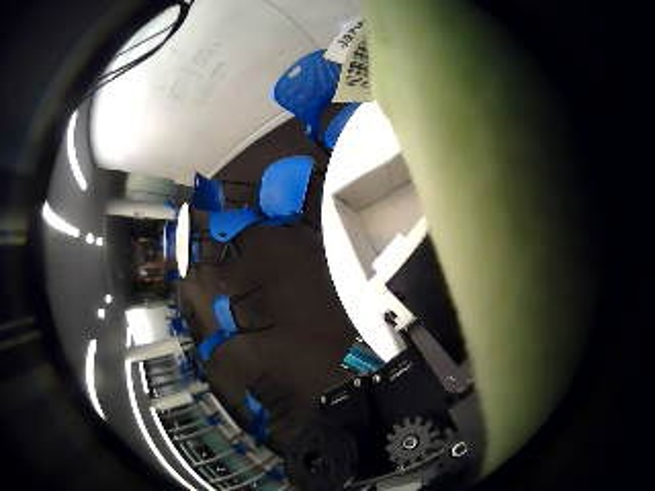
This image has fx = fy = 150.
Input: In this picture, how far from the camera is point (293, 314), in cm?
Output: Around 156.2cm.
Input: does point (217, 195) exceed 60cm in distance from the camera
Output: Yes.
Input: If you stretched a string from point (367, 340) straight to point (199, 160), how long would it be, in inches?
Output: Around 135.4in.
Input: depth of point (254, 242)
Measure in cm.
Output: Around 192.9cm.
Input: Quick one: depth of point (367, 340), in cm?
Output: Around 38.1cm.
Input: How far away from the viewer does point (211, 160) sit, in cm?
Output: Around 217.6cm.
